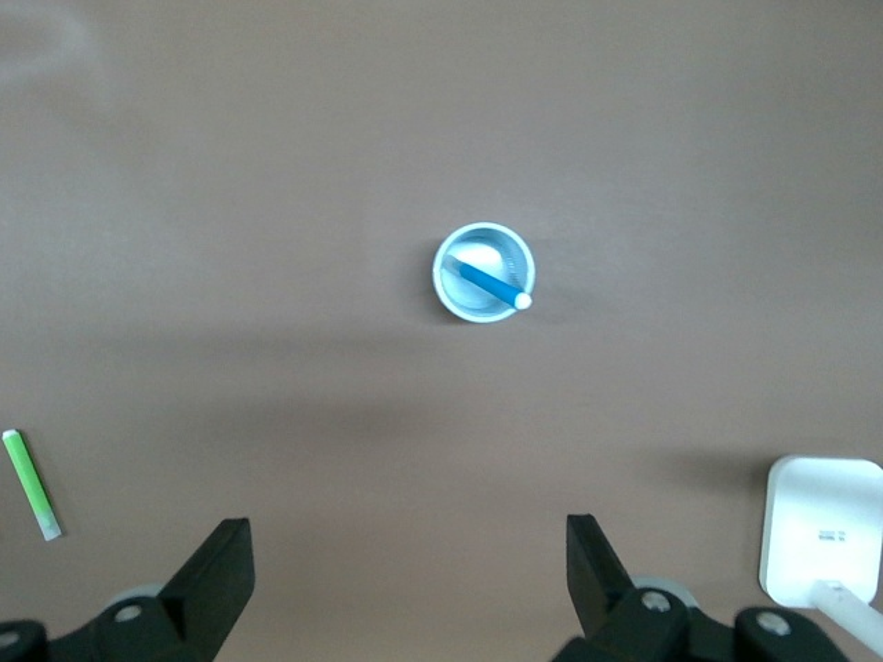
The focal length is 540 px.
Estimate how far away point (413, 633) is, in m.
0.614
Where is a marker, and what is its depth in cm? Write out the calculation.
Position in the image: (25, 469)
Endpoints: (9, 430), (54, 537)
Apparent size = √((54 - 9)² + (537 - 430)²) = 116 px
Real size ≈ 13.2 cm
Distance from the camera = focal length · real size / apparent size = 540 · 13.2 / 116 = 61.4 cm
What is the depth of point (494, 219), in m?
0.567
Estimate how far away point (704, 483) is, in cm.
58.8
